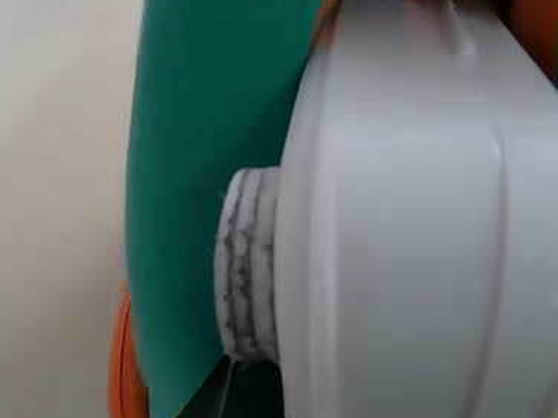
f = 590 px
[request] Which is closer to the camera if you compare the white box seen at x=441, y=313 and the point at x=469, y=9?
A) the white box seen at x=441, y=313 B) the point at x=469, y=9
[reply] A
[request] If I'm looking through this camera, how far away is the point at x=396, y=230?
A) 5.5cm B) 3.0cm C) 1.6cm D) 10.1cm
[reply] A
[request] Calculate the distance from the point at x=396, y=230 to the white box seen at x=441, y=313. (in centimeters)
[reply] 0.9cm
